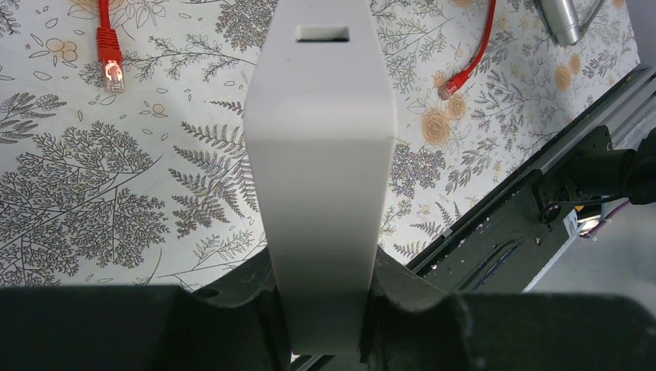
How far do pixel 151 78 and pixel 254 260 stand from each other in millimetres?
213

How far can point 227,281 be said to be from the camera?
82mm

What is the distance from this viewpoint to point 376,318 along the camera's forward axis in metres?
0.074

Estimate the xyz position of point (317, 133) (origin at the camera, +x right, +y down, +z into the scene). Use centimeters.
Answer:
(-0.2, -0.8, 5.0)

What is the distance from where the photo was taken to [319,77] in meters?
0.054

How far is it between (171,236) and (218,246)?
0.037 metres

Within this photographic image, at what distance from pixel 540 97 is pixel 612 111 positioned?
0.615ft

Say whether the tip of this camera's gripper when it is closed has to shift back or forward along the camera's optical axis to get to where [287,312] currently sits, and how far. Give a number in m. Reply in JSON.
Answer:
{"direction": "back", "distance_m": 0.058}

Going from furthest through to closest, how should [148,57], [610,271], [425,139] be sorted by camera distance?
1. [610,271]
2. [425,139]
3. [148,57]

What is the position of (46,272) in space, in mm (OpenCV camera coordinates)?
(-190, 56, 221)

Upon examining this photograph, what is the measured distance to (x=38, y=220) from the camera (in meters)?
0.219

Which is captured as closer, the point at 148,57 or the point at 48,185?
the point at 48,185

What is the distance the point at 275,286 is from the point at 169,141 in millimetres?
211

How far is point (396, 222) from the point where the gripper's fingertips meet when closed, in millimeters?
213

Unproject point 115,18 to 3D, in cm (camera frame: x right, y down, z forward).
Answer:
(-15.4, -12.3, 23.7)

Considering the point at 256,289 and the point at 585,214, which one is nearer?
the point at 256,289

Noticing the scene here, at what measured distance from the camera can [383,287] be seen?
78 mm

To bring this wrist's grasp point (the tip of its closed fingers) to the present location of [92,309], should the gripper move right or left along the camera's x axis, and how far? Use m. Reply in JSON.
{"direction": "left", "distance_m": 0.022}

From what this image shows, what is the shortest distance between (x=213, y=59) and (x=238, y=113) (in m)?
0.046

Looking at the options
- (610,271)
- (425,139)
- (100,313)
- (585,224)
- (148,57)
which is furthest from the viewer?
(610,271)

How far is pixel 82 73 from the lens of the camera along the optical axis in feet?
0.750

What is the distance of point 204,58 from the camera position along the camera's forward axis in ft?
0.867

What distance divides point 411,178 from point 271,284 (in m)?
0.295

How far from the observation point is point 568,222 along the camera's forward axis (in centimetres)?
47.9

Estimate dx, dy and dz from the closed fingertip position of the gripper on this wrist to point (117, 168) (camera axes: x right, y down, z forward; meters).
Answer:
(-0.151, -0.033, 0.089)

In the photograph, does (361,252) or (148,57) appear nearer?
(361,252)

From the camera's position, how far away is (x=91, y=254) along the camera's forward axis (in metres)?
0.232
